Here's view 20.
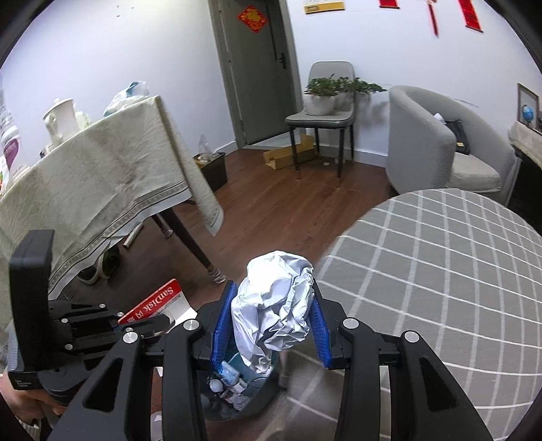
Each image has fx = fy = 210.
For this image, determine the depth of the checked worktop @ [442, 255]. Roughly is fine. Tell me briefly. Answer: Somewhere near 165 mm.
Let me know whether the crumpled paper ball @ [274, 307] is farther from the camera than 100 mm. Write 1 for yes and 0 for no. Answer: 0
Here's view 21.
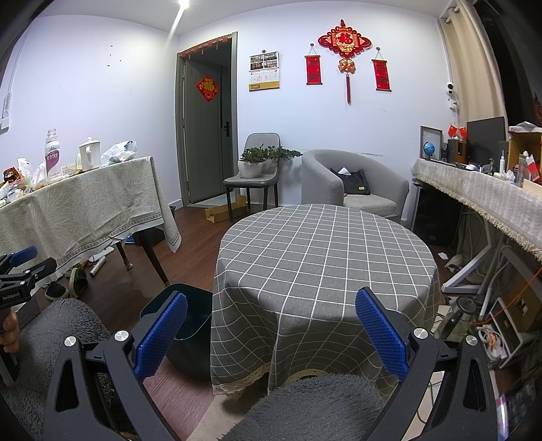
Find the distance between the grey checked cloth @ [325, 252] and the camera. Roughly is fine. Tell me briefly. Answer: 404 mm, roughly.
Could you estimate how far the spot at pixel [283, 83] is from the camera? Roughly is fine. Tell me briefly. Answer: Depth: 1689 mm.
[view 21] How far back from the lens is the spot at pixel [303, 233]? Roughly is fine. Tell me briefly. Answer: Roughly 488 mm.
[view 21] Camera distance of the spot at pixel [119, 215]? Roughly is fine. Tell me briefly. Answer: 627 mm.
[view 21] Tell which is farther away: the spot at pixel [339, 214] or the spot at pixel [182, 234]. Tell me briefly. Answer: The spot at pixel [182, 234], it's more distant.
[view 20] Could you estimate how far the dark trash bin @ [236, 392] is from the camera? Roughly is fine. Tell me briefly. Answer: It's about 460 mm away.
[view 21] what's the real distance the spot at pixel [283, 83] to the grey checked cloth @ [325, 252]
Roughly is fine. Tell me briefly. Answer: That's roughly 1869 mm.
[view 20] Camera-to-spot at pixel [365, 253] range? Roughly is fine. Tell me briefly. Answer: It's about 191 mm away.
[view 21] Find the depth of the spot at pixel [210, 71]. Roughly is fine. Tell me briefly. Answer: 2330 mm or so.
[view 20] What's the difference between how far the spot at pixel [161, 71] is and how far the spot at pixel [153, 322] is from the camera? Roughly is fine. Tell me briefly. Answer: Roughly 1120 mm farther from the camera.
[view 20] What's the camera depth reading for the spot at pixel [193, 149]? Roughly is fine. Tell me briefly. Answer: Maybe 1847 mm.
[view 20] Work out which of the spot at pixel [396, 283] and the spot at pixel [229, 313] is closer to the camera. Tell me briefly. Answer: That's the spot at pixel [229, 313].
